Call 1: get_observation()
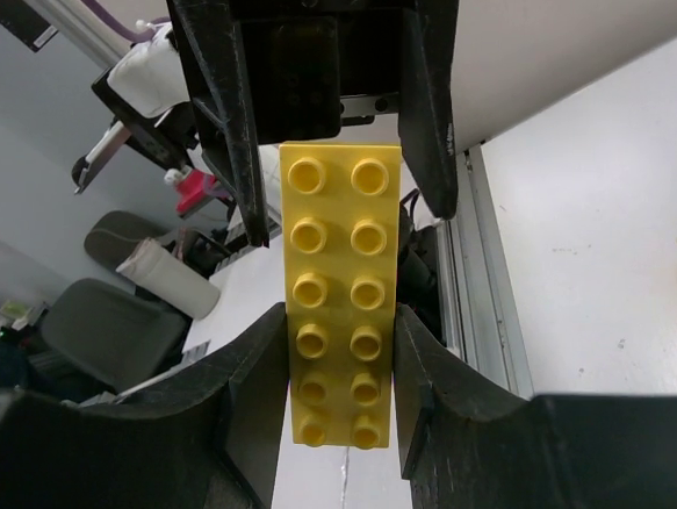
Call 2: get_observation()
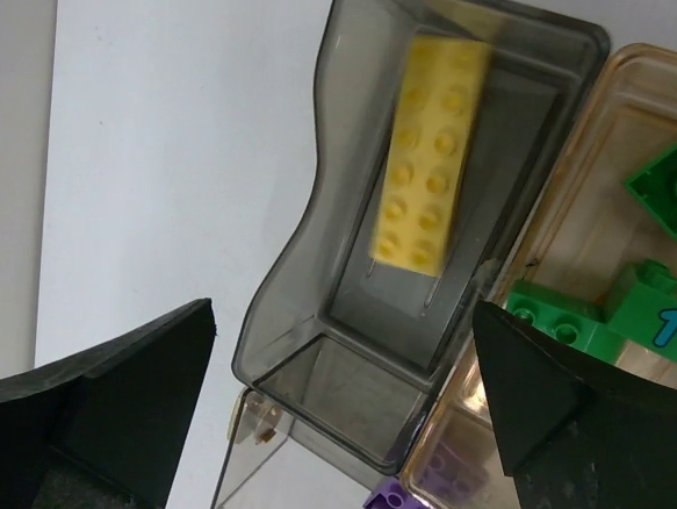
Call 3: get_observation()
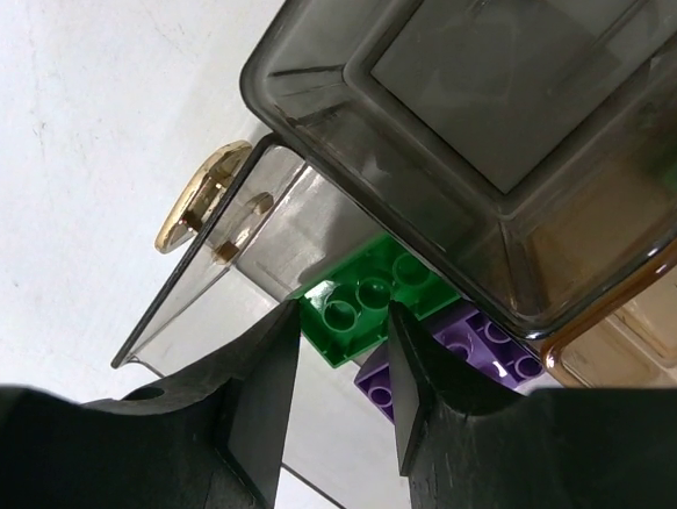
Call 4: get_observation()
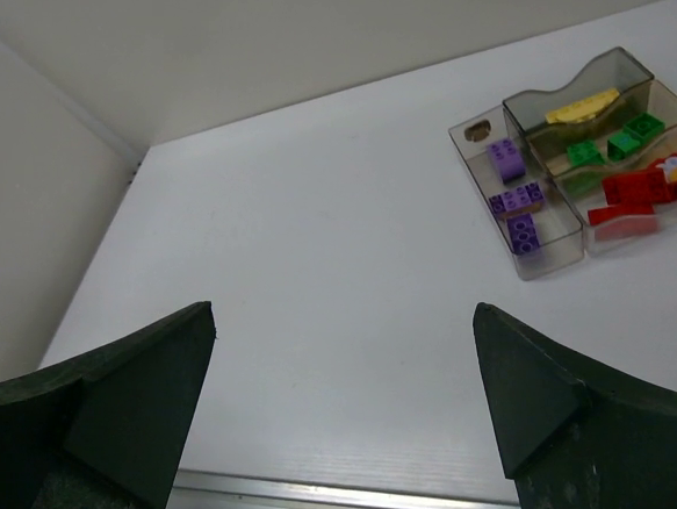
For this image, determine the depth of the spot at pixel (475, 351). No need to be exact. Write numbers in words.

fifty centimetres

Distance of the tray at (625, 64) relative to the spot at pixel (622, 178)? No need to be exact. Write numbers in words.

eighteen centimetres

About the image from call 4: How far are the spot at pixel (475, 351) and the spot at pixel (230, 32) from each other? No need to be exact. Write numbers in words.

seventy-one centimetres

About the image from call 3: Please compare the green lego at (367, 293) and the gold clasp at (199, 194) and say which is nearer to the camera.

the gold clasp

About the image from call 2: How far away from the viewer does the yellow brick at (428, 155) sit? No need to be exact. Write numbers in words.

nineteen centimetres

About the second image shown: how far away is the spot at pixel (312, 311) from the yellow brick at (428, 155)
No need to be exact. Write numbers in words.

ten centimetres

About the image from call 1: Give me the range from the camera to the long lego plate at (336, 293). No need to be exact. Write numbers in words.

thirteen centimetres

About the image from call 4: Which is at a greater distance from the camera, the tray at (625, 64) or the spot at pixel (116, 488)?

the tray at (625, 64)

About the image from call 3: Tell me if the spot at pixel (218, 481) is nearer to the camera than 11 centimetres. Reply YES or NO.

YES

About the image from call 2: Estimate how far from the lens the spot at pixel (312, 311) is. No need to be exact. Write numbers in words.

twenty-three centimetres

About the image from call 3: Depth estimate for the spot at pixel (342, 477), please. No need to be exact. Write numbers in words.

twenty-one centimetres

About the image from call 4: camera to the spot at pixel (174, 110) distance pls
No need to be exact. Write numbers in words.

one hundred four centimetres

